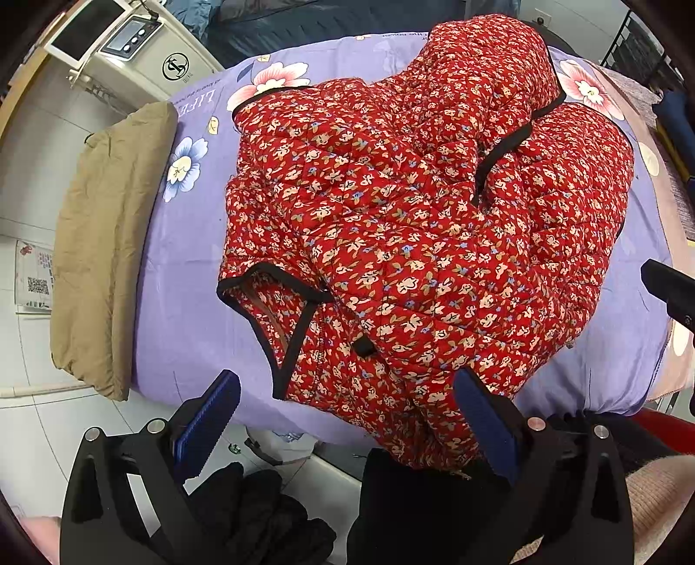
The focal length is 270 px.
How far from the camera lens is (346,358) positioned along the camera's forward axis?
272 mm

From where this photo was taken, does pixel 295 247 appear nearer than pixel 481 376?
No

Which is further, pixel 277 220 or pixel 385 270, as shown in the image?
pixel 277 220

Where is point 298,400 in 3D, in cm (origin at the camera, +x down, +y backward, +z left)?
(11.9, -28.4, 5.6)

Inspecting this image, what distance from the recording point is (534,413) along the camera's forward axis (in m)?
0.252

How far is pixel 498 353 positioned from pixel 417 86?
339 mm

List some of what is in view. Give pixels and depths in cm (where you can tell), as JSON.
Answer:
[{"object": "folded tan garment", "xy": [104, 244]}, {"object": "red floral quilted jacket", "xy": [413, 226], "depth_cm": 22.7}]

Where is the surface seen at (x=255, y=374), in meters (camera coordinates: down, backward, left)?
(0.103, -0.326, 0.121)

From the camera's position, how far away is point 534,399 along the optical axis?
0.831 feet

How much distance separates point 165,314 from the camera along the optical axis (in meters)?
0.359

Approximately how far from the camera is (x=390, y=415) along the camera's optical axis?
0.257 m

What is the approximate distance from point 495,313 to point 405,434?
15.0 centimetres

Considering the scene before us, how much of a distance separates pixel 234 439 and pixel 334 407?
0.689m

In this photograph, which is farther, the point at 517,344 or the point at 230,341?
the point at 230,341

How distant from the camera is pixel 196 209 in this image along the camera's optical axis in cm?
36.3

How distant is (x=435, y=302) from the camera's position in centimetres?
19.7

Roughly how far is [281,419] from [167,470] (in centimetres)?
29.4

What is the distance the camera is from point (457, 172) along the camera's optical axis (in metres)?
0.241
